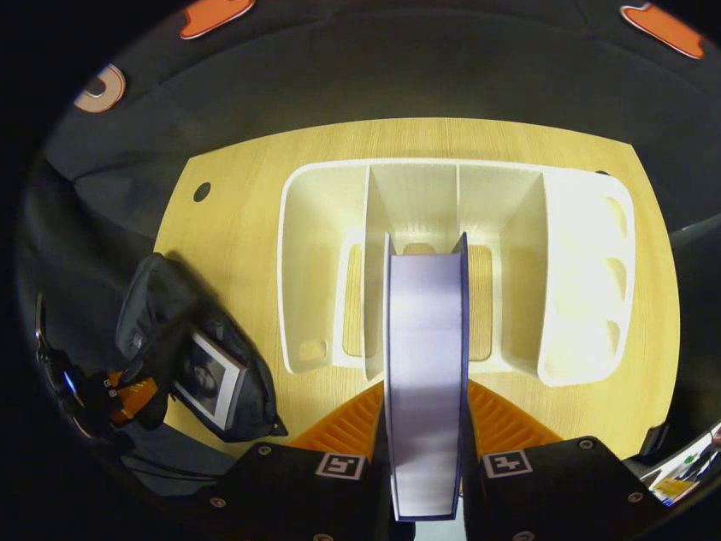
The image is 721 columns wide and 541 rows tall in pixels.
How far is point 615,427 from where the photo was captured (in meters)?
0.23

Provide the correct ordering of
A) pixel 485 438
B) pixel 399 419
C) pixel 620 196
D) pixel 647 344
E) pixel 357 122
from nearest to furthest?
pixel 485 438, pixel 399 419, pixel 620 196, pixel 647 344, pixel 357 122

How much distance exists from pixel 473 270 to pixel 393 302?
0.28 meters

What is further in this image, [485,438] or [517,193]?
[517,193]

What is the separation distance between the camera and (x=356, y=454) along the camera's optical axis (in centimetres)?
6.8

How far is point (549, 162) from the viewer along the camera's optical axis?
1.201ft

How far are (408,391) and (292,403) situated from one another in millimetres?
369

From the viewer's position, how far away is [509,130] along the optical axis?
400 millimetres

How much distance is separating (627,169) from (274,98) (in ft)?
2.30

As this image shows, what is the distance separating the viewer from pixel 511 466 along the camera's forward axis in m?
0.05

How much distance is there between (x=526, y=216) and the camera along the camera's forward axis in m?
0.25

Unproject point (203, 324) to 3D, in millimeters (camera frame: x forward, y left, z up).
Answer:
(438, 293, -106)

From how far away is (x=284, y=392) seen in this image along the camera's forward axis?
15.62 inches

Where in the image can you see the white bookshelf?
[578, 300]

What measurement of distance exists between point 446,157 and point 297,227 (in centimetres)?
29.7

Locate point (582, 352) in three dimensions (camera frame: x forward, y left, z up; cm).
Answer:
(18.1, -19.8, -8.7)

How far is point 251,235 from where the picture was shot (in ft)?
1.57

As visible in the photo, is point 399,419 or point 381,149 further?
point 381,149

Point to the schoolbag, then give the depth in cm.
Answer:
(245, 395), 37.9 cm
